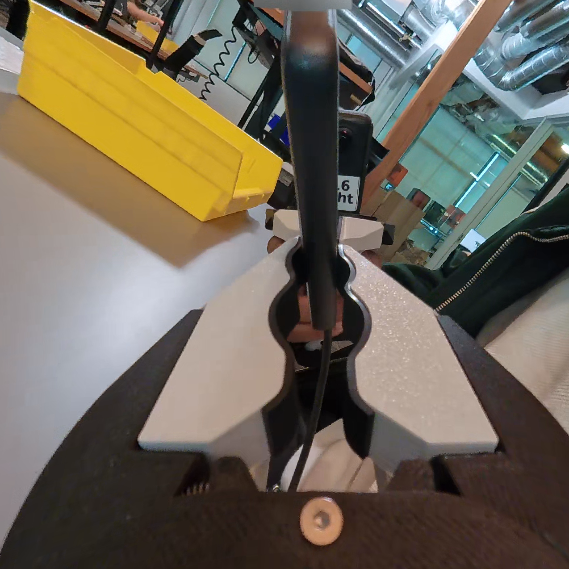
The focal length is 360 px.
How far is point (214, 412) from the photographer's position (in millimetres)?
72

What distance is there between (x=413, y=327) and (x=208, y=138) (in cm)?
39.1

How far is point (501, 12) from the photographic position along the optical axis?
233.1 centimetres

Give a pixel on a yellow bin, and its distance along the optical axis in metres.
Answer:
(131,116), 0.432 metres

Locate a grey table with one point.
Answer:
[14,265]

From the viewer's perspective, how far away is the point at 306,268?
12.4cm

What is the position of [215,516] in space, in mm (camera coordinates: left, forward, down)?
(9, 53, 32)

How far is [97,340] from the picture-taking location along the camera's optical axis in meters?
0.220

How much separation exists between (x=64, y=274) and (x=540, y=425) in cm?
26.9

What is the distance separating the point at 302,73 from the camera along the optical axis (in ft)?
0.249

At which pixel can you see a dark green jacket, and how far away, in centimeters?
(525, 265), 28.5 centimeters

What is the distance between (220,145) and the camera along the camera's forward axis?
16.32 inches

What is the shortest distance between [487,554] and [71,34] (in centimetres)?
54.2

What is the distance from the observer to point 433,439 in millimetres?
63

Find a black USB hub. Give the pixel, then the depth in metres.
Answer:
[311, 125], 0.083 metres

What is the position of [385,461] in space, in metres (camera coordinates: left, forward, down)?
(-0.021, 0.073, 0.036)

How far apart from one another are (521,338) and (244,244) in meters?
0.338

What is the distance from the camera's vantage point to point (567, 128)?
3374mm
